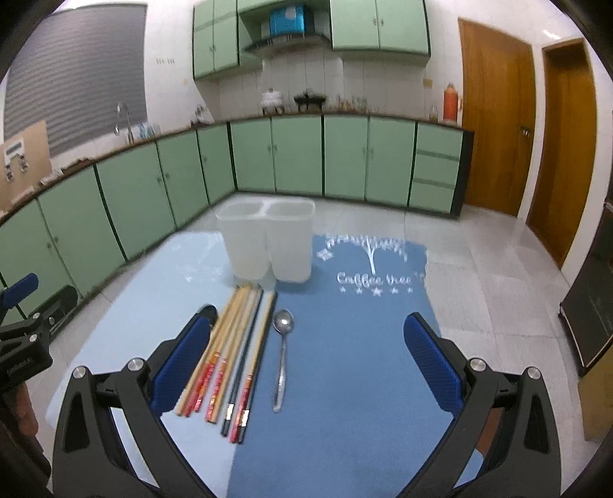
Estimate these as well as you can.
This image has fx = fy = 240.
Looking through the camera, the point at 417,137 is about 1.47 metres away.
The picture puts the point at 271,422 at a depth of 0.20 metres.
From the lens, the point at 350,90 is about 1.87 metres away.
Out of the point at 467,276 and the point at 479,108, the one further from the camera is the point at 479,108.
